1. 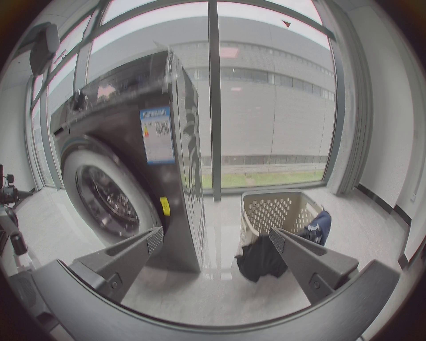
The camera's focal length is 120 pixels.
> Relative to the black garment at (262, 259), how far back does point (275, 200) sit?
23.9 cm
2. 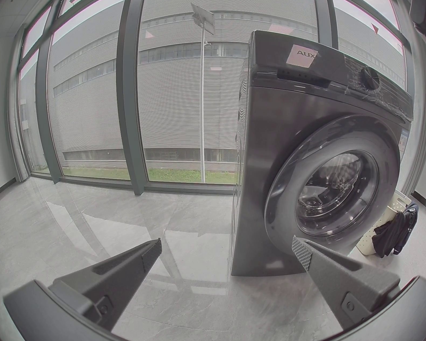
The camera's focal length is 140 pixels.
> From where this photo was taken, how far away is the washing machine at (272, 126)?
26.2 cm
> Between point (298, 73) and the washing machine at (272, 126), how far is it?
11.9 cm
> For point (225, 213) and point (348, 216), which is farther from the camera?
point (225, 213)
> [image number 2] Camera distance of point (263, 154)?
29.0 cm
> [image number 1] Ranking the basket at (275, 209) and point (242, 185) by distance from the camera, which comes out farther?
point (242, 185)
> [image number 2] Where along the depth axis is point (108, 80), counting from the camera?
88.4 cm
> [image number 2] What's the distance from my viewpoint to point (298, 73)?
20.6 cm
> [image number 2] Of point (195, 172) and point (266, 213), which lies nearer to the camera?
point (266, 213)
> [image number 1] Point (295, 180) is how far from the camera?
119.1 cm
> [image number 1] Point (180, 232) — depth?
32.4 cm
